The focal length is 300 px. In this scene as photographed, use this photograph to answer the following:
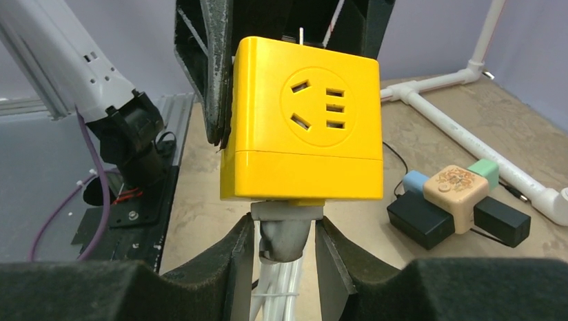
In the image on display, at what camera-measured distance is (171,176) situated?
0.512 m

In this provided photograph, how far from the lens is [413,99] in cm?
61.1

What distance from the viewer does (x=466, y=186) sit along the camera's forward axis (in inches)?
13.73

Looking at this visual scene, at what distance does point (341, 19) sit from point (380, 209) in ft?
1.072

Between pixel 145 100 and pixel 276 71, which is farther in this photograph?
pixel 145 100

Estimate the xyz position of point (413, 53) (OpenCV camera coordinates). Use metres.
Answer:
(0.314, -0.258, 0.715)

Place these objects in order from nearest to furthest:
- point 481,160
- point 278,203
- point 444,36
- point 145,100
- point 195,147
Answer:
1. point 278,203
2. point 481,160
3. point 145,100
4. point 195,147
5. point 444,36

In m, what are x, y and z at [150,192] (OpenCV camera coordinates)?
(-0.212, 0.051, 0.478)

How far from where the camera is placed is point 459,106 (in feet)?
2.039

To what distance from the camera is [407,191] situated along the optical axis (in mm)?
408

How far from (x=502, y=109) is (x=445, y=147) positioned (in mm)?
199

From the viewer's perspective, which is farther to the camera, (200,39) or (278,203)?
(200,39)

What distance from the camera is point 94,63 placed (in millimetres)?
377

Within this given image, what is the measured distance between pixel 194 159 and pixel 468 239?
452 millimetres

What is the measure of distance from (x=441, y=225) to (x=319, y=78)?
311 millimetres

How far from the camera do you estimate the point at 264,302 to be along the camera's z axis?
0.413ft

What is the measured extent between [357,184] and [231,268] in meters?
0.056

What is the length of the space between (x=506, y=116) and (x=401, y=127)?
0.707 ft

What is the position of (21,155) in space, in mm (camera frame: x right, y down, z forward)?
(-515, -10, 589)

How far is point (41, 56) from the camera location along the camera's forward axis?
363 millimetres

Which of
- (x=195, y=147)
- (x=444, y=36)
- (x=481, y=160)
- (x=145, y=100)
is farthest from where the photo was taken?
(x=444, y=36)

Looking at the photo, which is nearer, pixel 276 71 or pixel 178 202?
pixel 276 71

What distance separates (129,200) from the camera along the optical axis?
0.467 metres
